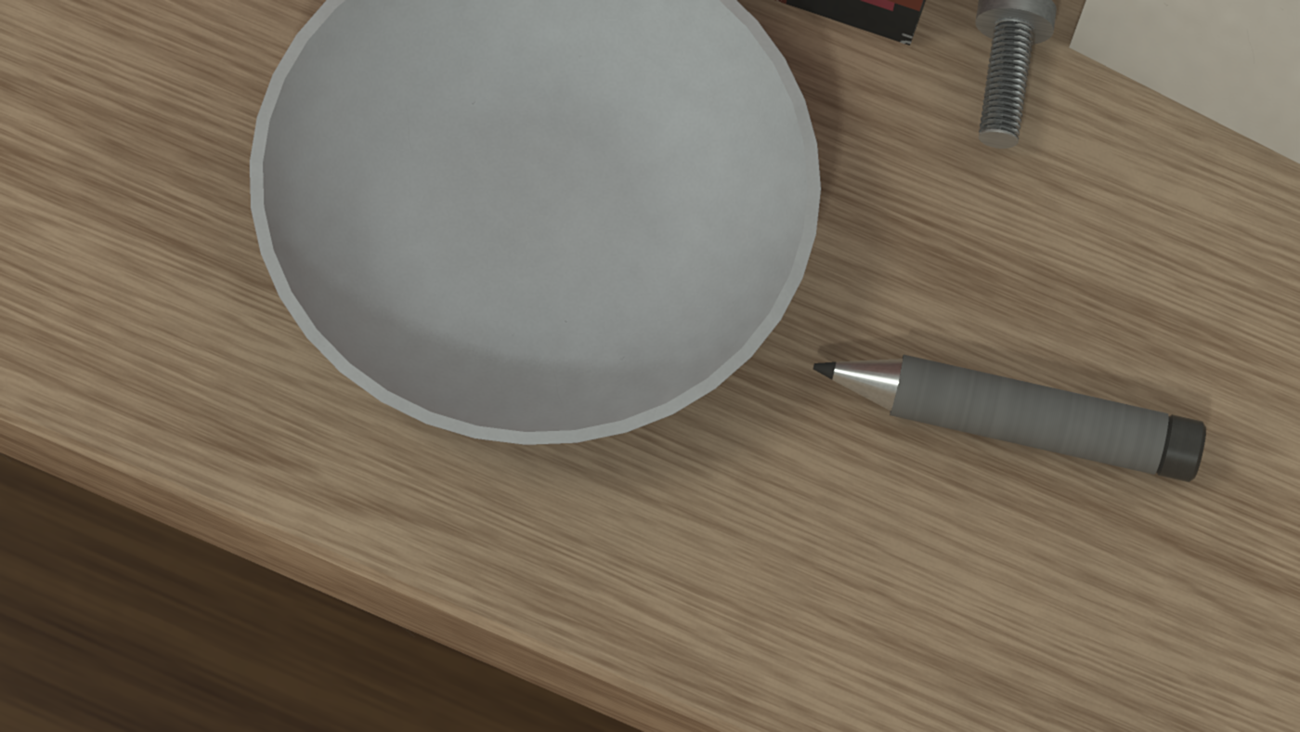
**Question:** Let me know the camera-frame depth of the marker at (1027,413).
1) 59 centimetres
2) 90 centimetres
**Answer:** 2

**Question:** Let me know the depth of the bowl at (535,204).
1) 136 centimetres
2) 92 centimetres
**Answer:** 2

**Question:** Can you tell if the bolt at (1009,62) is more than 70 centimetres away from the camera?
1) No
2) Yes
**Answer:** 2

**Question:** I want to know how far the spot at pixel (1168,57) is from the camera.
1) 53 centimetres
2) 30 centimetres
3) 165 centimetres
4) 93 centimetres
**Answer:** 4

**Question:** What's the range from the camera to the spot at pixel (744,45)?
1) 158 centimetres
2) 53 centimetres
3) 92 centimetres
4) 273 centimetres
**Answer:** 3

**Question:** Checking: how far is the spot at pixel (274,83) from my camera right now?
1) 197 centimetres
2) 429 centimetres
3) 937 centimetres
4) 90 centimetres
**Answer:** 4

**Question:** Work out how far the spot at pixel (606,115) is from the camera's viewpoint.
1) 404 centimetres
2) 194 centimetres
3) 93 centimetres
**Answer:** 3

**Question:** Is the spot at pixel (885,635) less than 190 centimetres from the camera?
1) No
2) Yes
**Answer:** 2

